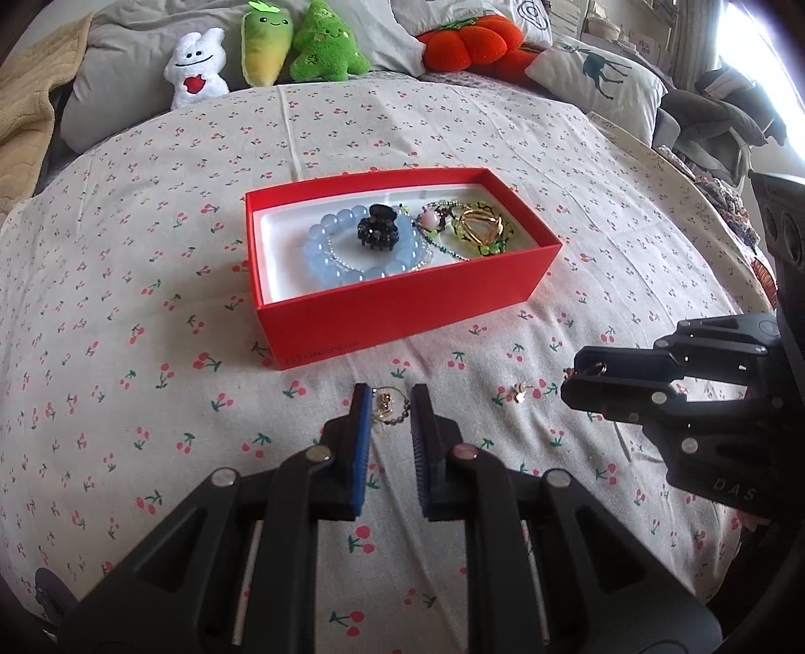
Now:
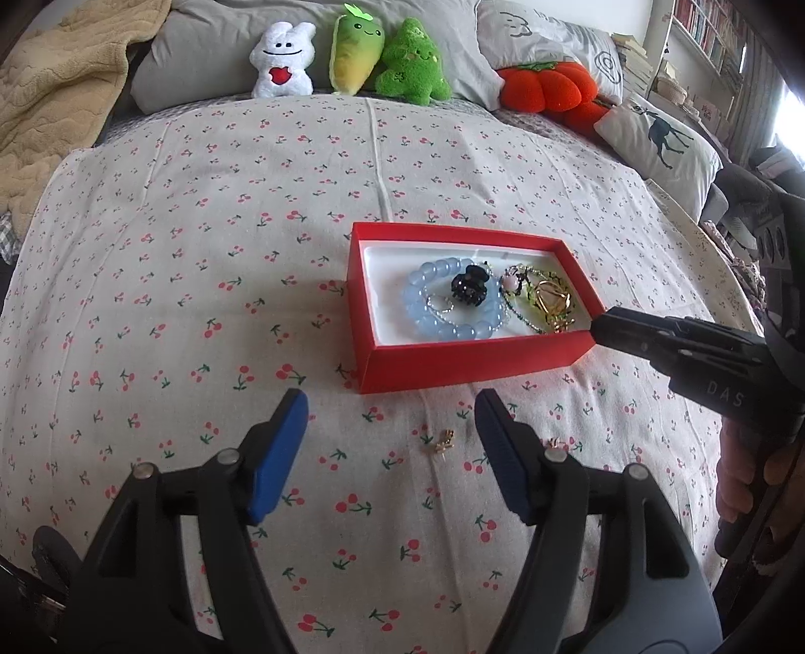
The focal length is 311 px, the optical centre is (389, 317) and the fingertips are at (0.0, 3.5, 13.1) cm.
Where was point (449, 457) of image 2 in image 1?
[389, 425]
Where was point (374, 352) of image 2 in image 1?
[260, 312]
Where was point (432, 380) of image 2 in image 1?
[355, 340]
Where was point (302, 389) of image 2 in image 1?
[218, 375]
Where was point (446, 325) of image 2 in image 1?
[350, 273]
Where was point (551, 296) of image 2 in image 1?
[480, 224]
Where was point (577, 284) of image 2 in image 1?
[512, 209]
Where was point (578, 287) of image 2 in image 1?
[514, 211]
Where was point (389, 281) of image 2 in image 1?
[289, 242]
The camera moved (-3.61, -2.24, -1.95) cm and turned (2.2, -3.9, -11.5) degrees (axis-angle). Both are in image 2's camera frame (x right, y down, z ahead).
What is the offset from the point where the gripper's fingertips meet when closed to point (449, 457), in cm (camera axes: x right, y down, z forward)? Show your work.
Same point in image 1: (389, 425)
Lens distortion: too large to triangulate
Depth by eye ≈ 16.6 cm
Right of the camera ≈ 3.5 cm
Down from the camera ≈ 8.2 cm
From the fingertips = (right, down, depth) - fingertips = (3.5, 8.2, 16.6) - (0.0, 3.5, 13.1) = (3.5, 4.7, 3.5) cm
Between the fingers? no
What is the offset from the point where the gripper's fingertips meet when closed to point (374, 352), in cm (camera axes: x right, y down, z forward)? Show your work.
Same point in image 1: (260, 312)
Lens distortion: small
Without the rotation = (260, 312) rotated by (-2.2, 3.9, 11.5) degrees = (286, 301)
Parallax in x = 286 - 374 = -88 px
Pixels from centre = 286 - 389 = -103 px
Depth = (focal length × move right - pixels from centre × move ahead) / parallax = (311 × (-3.61) - (-103) × (-1.95)) / (-88) = (-1122.71 - 200.85) / (-88) = -1323.56 / (-88) = 15.0 cm
Right of the camera = (x - centre x) × depth / focal length = (374 - 389) × 15.0 / 311 = -0.7 cm
Down from the camera = (y - centre y) × depth / focal length = (352 - 317) × 15.0 / 311 = 1.7 cm
From the fingertips = (right, down, depth) - fingertips = (-0.7, 1.7, 15.0) - (0.0, 3.5, 13.1) = (-0.7, -1.8, 1.9) cm
Between the fingers? no
